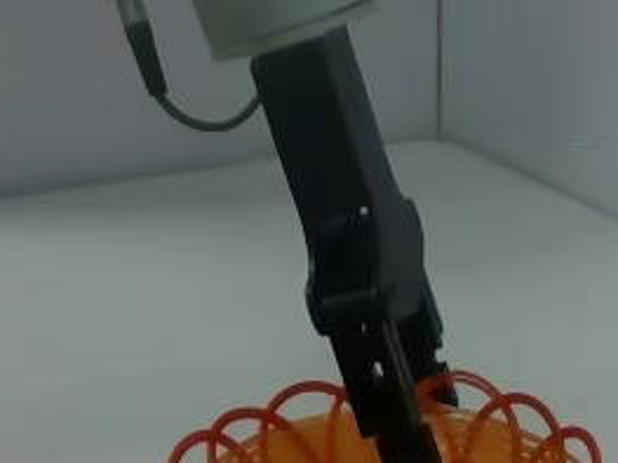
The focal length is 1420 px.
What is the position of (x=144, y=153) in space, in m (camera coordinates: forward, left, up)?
(0.937, 0.108, 0.051)

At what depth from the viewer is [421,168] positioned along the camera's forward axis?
0.944 meters

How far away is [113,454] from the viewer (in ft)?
1.848

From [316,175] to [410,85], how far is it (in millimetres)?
597

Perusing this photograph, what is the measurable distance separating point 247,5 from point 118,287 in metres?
0.382

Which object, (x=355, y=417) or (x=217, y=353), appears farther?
(x=217, y=353)

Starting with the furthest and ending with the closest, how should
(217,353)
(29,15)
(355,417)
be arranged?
(29,15), (217,353), (355,417)

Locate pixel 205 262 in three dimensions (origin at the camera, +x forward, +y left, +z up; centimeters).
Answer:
(77.7, 5.6, -1.7)

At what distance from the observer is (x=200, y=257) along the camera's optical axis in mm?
782

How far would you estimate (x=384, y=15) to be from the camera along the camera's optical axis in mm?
969

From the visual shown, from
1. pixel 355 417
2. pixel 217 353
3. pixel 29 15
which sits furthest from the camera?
pixel 29 15

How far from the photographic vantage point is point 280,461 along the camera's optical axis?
1.472 feet

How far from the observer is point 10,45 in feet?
2.902

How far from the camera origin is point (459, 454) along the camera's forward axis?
456 mm

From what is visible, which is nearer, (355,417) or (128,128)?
(355,417)

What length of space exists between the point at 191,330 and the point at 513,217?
23.7cm

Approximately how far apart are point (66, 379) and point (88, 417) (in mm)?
42

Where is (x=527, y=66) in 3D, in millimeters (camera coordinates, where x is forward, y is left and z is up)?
(883, -136, 102)

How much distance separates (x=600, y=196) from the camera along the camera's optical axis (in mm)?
829

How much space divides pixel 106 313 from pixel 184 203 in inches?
7.21

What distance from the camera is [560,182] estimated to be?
0.869 meters

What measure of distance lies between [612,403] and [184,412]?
17.9 centimetres

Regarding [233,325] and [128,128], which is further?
[128,128]
